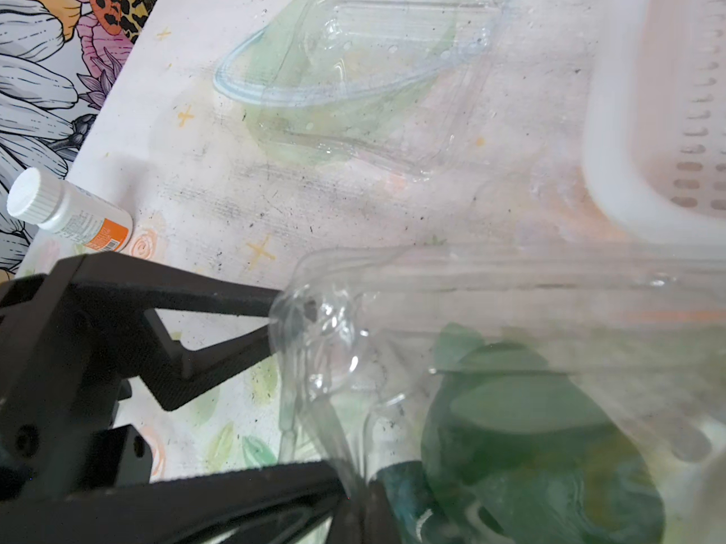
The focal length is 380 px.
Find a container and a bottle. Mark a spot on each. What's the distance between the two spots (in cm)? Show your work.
Container: pixel (359, 77), depth ≈ 30.2 cm
Bottle: pixel (49, 203), depth ≈ 29.5 cm
Difference in the image plane ≈ 26.1 cm
Depth difference = 30.2 - 29.5 = 0.7 cm
Distance = sqrt(difference in the image plane^2 + depth difference^2) = sqrt(26.1^2 + 0.7^2) = 26.1 cm
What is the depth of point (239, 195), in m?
0.32
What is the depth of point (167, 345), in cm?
15.5
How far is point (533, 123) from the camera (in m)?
0.24
